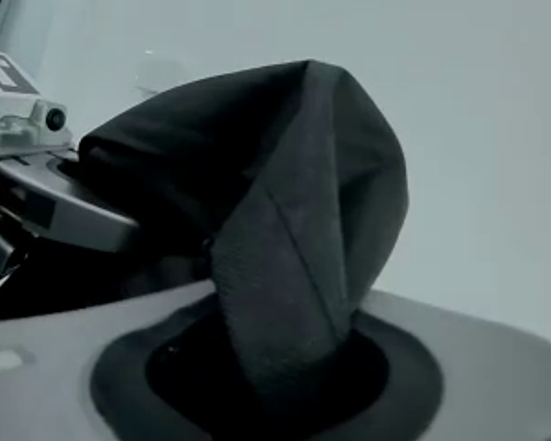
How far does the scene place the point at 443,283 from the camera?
62.1cm

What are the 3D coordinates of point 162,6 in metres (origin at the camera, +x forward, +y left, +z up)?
(0.497, 0.275, 0.494)

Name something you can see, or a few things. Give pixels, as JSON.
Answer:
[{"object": "backpack", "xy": [289, 208]}]

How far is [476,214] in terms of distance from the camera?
579 mm

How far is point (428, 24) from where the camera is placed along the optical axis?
0.472m

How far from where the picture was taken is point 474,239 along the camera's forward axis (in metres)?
0.594

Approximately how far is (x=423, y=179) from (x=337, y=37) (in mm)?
361

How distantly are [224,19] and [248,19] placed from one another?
0.185 feet

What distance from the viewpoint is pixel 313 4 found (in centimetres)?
47.9

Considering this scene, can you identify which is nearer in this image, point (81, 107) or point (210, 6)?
point (210, 6)

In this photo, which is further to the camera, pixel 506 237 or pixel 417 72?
pixel 506 237

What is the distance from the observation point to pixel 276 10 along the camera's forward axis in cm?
48.8

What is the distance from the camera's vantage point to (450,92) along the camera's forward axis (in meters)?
0.511

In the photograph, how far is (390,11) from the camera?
47.1cm

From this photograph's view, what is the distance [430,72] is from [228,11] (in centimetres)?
47.9

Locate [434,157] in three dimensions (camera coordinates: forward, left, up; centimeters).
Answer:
(54.9, -34.7, 12.2)

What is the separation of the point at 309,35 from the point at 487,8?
468mm
